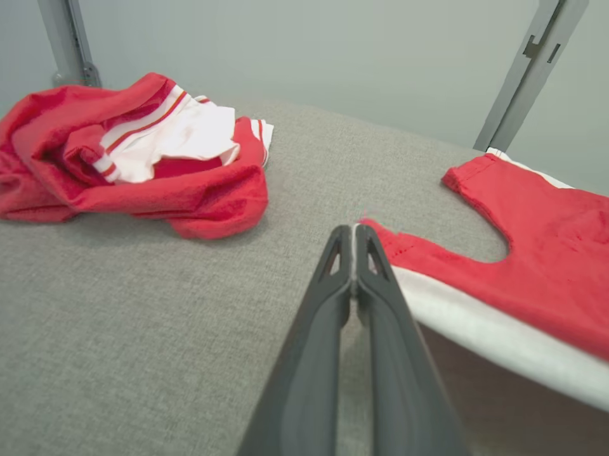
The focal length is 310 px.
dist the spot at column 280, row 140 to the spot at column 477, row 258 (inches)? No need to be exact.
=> Roughly 9 in
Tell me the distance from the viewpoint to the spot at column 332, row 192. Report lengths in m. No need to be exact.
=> Roughly 0.27 m
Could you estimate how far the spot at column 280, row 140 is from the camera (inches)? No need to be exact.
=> Roughly 13 in
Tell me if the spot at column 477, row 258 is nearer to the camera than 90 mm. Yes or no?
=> No
